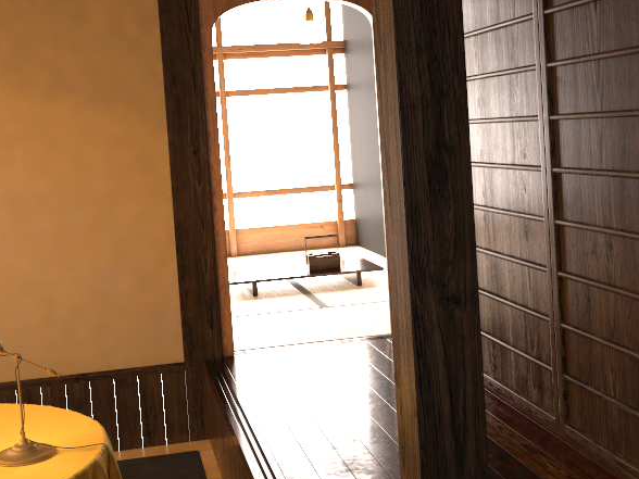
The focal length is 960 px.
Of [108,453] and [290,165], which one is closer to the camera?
[108,453]

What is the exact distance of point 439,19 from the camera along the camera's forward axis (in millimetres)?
1362

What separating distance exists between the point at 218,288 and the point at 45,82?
4.70 ft

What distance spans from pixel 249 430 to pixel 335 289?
3.25m

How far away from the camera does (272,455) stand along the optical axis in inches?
145

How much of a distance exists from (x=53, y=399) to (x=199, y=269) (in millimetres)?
1017

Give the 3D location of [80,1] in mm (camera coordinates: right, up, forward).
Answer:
(-1249, 1245, 4962)

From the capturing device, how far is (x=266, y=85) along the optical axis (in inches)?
540

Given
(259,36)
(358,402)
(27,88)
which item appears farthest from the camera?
(259,36)

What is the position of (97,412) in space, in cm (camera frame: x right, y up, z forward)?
(-119, -92, 519)

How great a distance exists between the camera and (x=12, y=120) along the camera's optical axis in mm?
4951

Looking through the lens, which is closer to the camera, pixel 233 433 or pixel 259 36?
pixel 233 433

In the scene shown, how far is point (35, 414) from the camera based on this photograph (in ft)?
11.6

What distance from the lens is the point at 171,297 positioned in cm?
522

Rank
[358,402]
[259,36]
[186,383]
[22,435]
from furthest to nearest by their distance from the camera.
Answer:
[259,36] > [186,383] > [358,402] > [22,435]

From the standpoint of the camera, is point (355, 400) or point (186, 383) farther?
point (186, 383)

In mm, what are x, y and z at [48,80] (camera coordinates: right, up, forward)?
(-1415, 828, 4971)

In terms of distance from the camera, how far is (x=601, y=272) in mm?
3283

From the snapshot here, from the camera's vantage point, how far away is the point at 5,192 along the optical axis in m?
4.98

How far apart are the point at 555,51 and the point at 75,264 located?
2.82 m

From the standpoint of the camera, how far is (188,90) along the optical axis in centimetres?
512

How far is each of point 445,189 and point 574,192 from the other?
2151 millimetres

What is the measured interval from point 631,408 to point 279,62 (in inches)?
439
